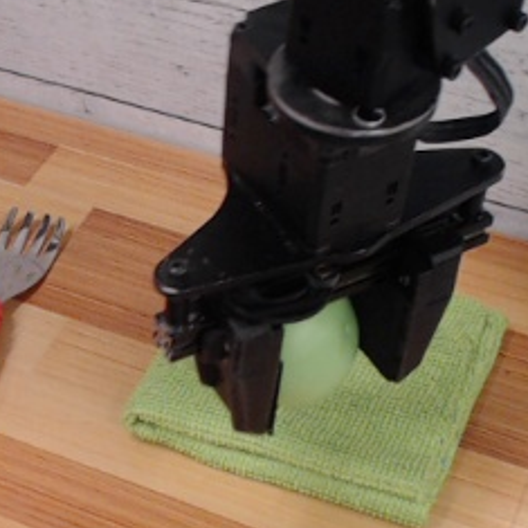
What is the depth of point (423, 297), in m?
0.37
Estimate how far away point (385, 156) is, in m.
0.33
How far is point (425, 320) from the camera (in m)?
0.38
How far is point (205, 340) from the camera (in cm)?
35.7
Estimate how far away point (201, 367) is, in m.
0.39
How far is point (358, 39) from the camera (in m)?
0.30
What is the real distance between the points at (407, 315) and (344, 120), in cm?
9.0
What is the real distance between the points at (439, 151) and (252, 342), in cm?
7.6
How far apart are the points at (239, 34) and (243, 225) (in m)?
0.05
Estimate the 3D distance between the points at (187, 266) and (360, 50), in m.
0.07
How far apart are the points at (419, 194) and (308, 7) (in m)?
0.07
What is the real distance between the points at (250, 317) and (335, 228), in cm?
3.2
